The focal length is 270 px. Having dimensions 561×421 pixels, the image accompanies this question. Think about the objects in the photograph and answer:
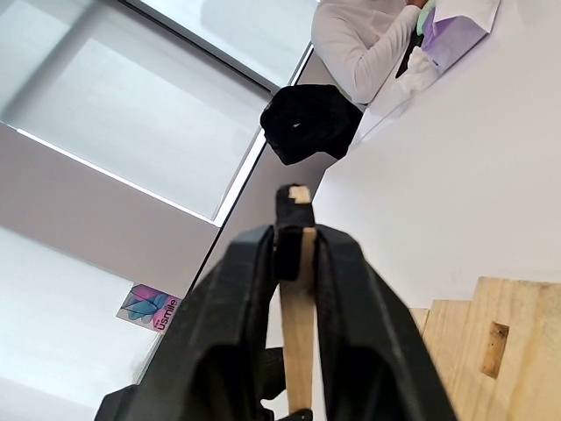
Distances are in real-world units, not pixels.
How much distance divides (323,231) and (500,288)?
18.2 cm

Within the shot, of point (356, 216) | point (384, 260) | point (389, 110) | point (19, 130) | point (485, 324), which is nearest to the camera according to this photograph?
point (485, 324)

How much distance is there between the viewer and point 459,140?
13.68 inches

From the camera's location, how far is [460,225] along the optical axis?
11.03 inches

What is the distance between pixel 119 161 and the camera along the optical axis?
5.535 ft

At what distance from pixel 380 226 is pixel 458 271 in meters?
0.169

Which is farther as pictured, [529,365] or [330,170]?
[330,170]

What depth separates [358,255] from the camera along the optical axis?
0.074 metres

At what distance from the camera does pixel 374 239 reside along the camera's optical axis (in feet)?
1.371

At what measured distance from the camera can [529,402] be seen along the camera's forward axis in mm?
145

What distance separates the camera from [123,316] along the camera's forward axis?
5.182 feet

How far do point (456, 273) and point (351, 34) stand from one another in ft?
2.714

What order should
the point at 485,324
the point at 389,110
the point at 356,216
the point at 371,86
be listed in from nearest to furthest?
the point at 485,324
the point at 356,216
the point at 389,110
the point at 371,86

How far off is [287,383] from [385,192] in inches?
15.85

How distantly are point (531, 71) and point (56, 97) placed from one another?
2.203 metres

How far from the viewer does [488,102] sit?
0.332m

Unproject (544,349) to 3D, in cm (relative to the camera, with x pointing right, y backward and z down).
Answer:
(15.1, -15.1, 7.4)

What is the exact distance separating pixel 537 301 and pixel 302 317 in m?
0.168

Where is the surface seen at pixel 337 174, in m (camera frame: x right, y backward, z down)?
(0.149, -0.754, -0.136)

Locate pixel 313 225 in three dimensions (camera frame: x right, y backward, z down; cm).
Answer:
(1.0, -8.8, 0.1)

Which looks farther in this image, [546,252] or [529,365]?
[546,252]

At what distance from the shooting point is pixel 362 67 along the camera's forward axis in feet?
2.448
